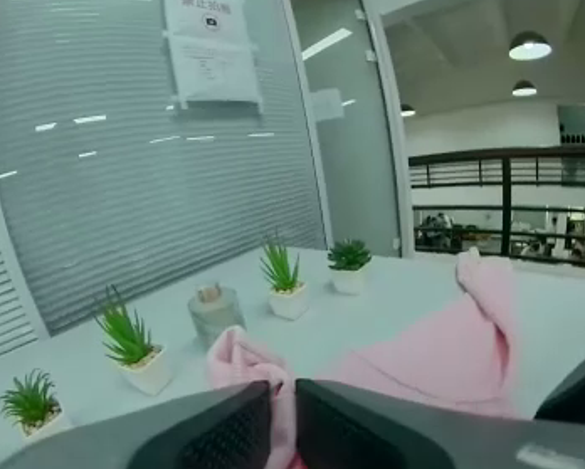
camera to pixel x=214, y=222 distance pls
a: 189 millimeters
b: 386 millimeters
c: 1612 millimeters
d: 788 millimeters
d
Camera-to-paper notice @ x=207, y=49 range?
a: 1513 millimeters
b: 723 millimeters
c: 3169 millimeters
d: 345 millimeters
b
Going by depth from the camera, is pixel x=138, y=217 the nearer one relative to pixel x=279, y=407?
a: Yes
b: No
b
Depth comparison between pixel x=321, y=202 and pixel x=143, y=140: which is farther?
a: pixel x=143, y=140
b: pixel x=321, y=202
b
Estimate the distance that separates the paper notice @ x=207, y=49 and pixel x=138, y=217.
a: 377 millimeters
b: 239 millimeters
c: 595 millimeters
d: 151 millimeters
c
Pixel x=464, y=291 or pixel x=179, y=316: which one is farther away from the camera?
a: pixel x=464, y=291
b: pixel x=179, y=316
b
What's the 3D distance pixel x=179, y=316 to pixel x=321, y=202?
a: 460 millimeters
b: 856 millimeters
b
